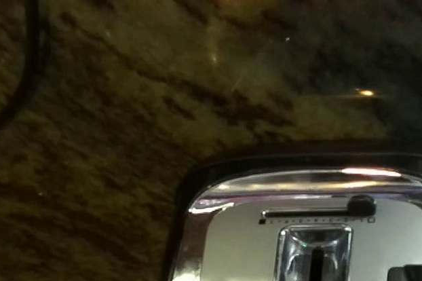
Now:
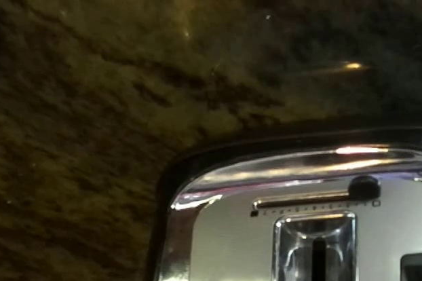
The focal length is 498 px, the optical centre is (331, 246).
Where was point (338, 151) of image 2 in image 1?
[341, 170]
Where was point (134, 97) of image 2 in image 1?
[163, 109]
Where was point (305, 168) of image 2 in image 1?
[311, 184]
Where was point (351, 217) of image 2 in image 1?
[348, 231]
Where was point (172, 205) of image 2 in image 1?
[189, 209]
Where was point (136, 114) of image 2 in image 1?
[163, 124]
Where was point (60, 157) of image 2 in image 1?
[90, 158]
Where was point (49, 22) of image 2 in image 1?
[94, 41]
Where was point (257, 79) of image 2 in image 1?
[274, 101]
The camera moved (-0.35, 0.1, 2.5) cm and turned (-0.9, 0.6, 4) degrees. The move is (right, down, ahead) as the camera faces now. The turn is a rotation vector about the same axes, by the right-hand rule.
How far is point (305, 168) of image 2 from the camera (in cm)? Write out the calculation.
Match in image 1: (311, 184)
Lens distortion: small
Corrected for the turn = (311, 184) rotated by (0.9, -0.6, -4) degrees = (301, 178)
Shift in y = 178 - 168 = 10 px
Pixels from centre = 178 - 246 = -68 px
Depth = (focal length * move down - pixels from centre * move ahead) / shift = (498 * 0.1 - (-68) * 2.5) / 10 = (49.8 - (-170)) / 10 = 219.8 / 10 = 22.0 cm
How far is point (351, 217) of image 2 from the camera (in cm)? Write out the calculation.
Match in image 1: (348, 231)
Lens distortion: small
Corrected for the turn = (348, 231) rotated by (0.9, -0.6, -4) degrees = (341, 222)
Shift in x = 341 - 351 = -10 px
Pixels from centre = 341 - 331 = 10 px
Depth = (focal length * move right - pixels from centre * move ahead) / shift = (498 * (-0.35) - 10 * 2.5) / (-10) = (-174.3 - 25) / (-10) = -199.3 / (-10) = 19.9 cm
